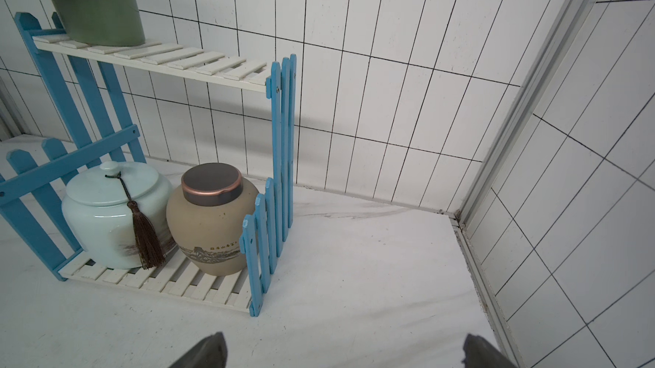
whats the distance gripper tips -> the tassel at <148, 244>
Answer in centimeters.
~35.8 centimeters
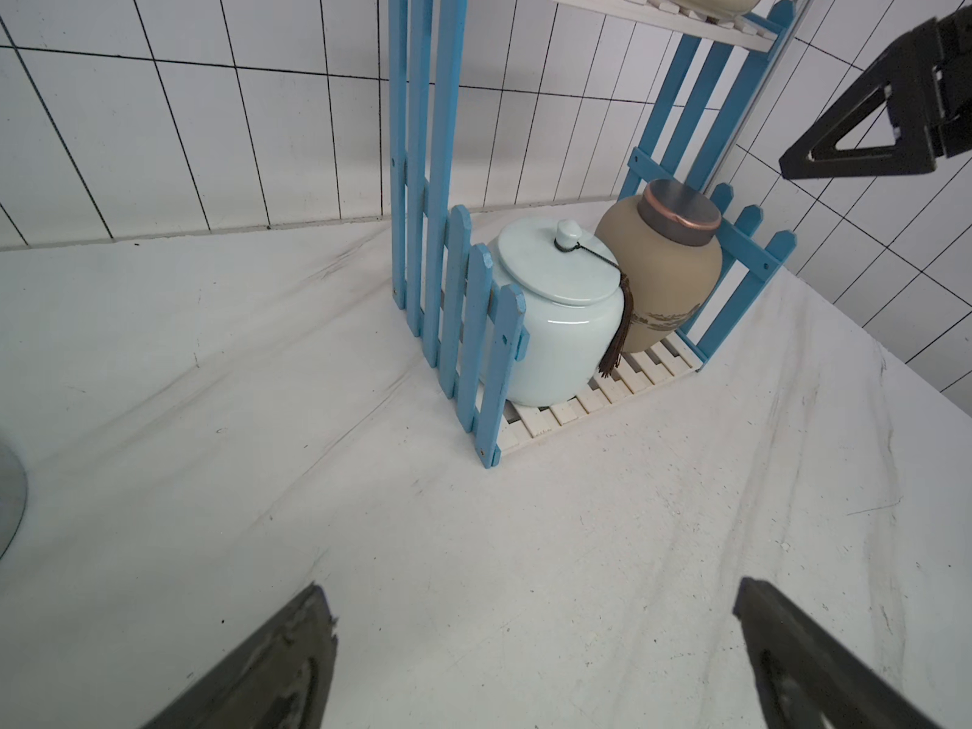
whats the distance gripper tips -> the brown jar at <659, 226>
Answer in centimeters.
~31.7 centimeters
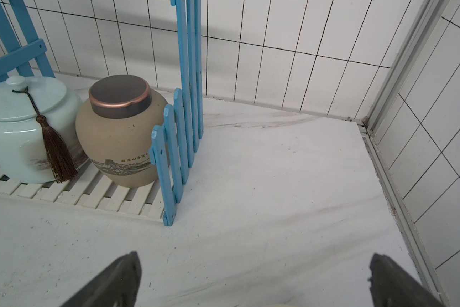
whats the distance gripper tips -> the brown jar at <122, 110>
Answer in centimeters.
~26.8 centimeters
